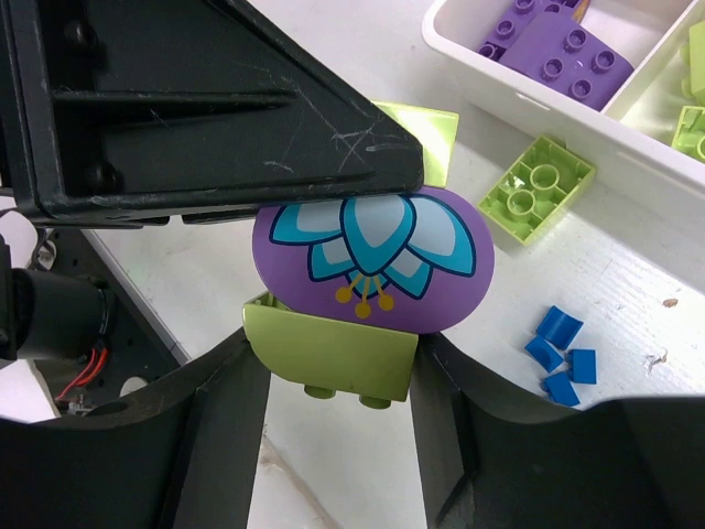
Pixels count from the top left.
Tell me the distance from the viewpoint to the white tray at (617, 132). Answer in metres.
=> about 0.160m
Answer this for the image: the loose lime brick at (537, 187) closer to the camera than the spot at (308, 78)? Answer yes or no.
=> no
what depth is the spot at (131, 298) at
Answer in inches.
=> about 13.1in
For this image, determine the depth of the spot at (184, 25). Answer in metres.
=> about 0.098m
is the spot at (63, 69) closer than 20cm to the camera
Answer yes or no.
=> yes
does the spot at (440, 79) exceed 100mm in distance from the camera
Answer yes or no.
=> yes
